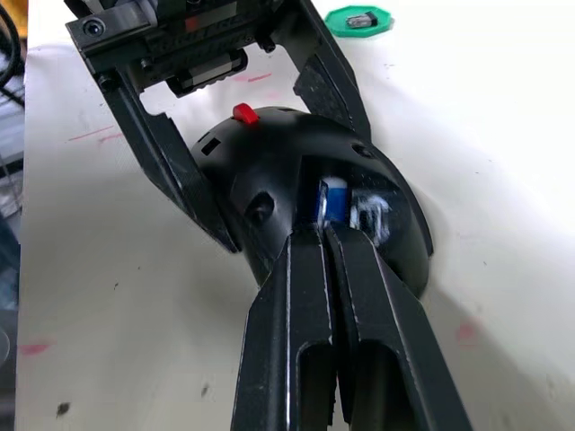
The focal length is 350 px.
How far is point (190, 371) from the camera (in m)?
0.107
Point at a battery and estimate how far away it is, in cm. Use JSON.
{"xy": [366, 20], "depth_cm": 24.0}
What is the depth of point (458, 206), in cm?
13.6
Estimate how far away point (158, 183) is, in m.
0.113
